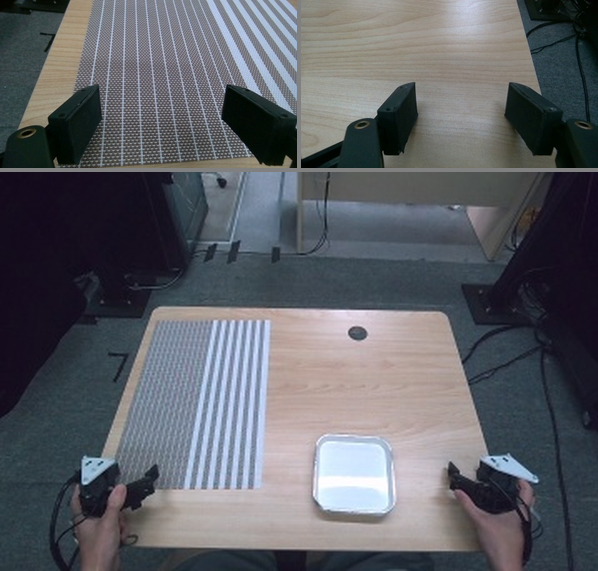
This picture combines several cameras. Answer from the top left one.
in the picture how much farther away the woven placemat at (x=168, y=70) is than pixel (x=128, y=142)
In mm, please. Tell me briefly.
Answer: Estimated 36 mm.
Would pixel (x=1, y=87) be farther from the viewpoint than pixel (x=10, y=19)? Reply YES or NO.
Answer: NO
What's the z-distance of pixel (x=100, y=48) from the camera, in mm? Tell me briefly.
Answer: Roughly 142 mm from the viewpoint.
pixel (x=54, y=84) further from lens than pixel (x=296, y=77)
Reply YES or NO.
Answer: NO
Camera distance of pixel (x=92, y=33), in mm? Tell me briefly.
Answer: 151 mm, roughly.
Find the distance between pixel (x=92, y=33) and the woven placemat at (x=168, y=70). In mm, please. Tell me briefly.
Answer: The distance is about 83 mm.
